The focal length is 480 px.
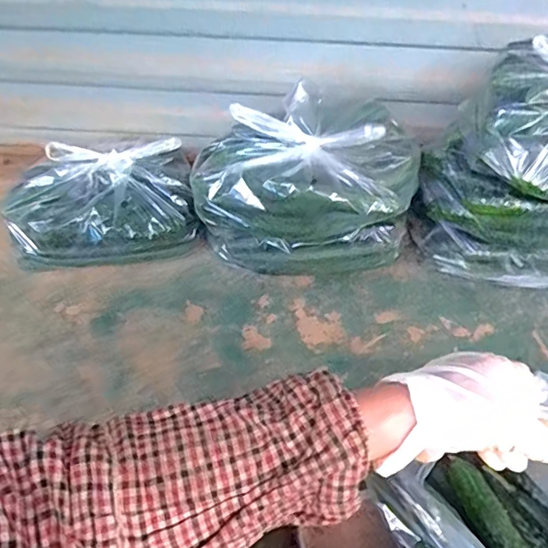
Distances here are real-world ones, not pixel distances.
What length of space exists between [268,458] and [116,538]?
8.3 cm

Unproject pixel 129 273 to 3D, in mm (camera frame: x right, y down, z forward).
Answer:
(-299, -1, 1000)

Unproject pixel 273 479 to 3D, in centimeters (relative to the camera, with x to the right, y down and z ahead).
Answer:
(-0.1, 10.8, 25.3)

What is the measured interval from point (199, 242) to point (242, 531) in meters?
0.80

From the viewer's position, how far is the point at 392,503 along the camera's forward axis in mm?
512

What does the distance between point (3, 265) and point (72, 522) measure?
91.2 cm

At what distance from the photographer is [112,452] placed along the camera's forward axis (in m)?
0.25

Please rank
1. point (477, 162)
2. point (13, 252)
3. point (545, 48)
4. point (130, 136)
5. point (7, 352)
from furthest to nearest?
point (130, 136) > point (13, 252) > point (7, 352) > point (477, 162) > point (545, 48)

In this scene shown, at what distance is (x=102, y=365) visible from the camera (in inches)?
34.57

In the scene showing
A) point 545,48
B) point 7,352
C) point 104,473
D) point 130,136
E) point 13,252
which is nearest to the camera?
point 104,473

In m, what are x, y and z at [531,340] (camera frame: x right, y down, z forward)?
(0.481, 0.124, 0.897)

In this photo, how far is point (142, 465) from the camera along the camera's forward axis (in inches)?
9.74

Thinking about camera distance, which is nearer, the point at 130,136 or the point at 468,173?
the point at 468,173

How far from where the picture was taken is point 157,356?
2.917 feet

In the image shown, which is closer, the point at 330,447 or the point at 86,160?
the point at 330,447

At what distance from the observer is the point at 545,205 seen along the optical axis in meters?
0.76

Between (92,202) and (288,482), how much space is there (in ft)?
2.79

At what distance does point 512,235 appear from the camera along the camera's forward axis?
2.707ft

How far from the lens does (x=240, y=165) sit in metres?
0.84

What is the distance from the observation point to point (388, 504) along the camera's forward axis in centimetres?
51.2

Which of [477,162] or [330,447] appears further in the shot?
[477,162]

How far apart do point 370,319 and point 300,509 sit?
68.1 cm

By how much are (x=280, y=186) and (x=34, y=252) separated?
1.691 feet
